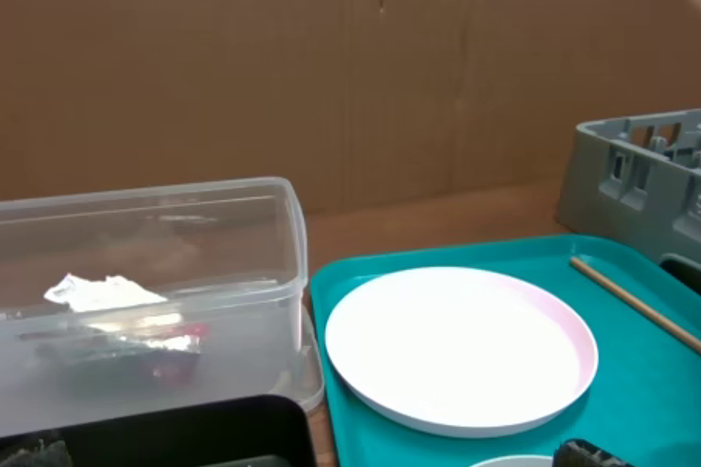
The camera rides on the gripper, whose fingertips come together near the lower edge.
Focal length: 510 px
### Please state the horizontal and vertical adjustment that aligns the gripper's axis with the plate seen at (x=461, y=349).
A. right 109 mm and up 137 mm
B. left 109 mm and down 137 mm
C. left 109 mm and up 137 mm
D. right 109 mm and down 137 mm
D

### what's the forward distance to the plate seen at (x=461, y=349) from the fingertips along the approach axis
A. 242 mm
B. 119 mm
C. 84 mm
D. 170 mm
A

